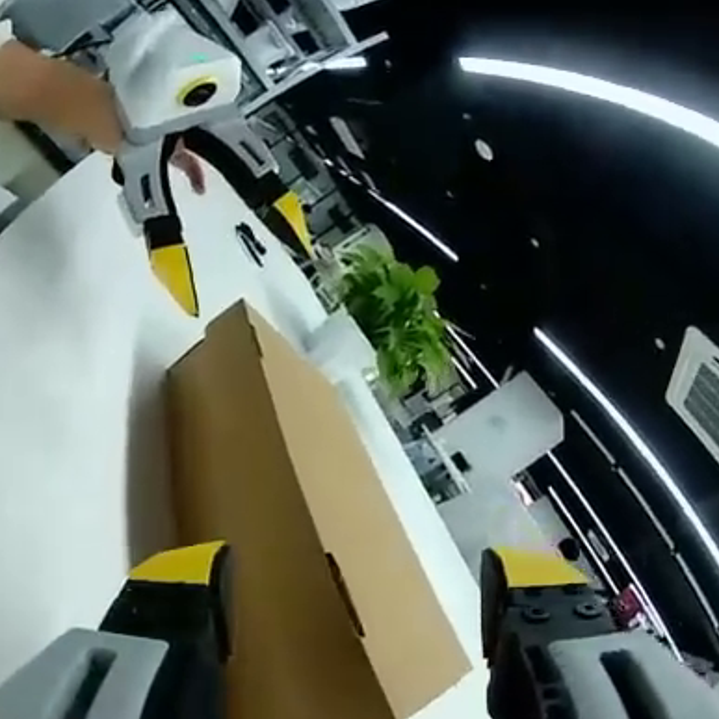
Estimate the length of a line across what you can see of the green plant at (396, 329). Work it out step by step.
Real span ≈ 32.4 cm
Edge pixels: (381, 251), (409, 389)
Span in pixels = √((409 - 381)² + (389 - 251)²) = 141 px
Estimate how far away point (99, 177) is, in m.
0.380
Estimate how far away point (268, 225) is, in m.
0.267
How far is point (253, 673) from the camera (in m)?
0.141
